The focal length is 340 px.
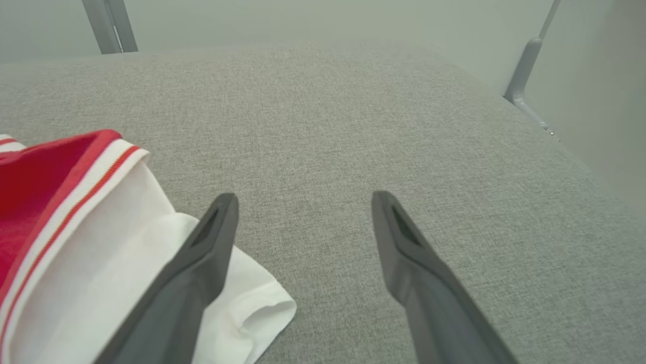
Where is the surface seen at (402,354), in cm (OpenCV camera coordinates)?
(3.5, 7.7, 15.5)

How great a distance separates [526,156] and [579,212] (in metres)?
0.06

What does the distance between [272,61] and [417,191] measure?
0.22 meters

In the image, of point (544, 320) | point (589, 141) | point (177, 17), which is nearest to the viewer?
point (544, 320)

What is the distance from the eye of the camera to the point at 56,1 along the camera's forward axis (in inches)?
20.41

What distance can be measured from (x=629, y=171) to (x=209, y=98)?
1698 mm

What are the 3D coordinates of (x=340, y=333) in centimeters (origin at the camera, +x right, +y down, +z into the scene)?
(0.8, 7.0, 15.7)

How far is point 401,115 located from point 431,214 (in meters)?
0.11

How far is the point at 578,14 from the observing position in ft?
8.79

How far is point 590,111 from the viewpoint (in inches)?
67.52

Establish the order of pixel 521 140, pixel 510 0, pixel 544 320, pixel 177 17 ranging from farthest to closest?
pixel 510 0, pixel 177 17, pixel 521 140, pixel 544 320

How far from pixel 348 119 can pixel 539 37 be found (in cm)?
85.9

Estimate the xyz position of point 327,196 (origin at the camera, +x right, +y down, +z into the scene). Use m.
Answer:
(0.002, 0.009, 0.213)

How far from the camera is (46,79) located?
292 mm

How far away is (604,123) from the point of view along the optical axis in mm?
1643

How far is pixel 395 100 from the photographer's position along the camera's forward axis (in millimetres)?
311

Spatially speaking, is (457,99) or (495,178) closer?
(495,178)

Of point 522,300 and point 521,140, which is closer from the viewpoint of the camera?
point 522,300

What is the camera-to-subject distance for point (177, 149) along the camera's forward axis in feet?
0.75

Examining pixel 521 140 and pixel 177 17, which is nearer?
pixel 521 140

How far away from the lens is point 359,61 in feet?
1.22

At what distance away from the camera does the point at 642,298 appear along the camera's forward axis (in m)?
0.19

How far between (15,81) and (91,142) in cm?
25.9
